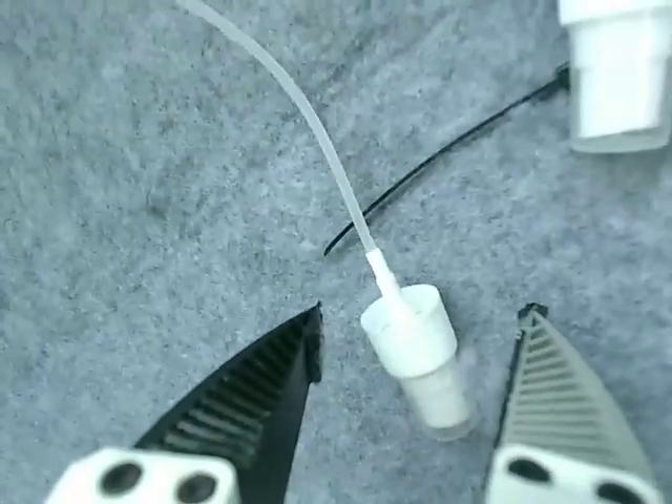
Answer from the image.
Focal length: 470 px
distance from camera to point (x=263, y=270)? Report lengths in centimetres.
Approximately 15.9 centimetres.
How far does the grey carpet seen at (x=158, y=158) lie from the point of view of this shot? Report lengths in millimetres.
Approximately 158 millimetres.
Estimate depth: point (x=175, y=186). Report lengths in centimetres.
Point (x=175, y=186) sits about 15.9 centimetres away.
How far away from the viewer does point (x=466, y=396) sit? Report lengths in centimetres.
Around 14.7 centimetres.
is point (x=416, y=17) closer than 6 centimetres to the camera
No
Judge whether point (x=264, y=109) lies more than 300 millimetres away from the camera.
No
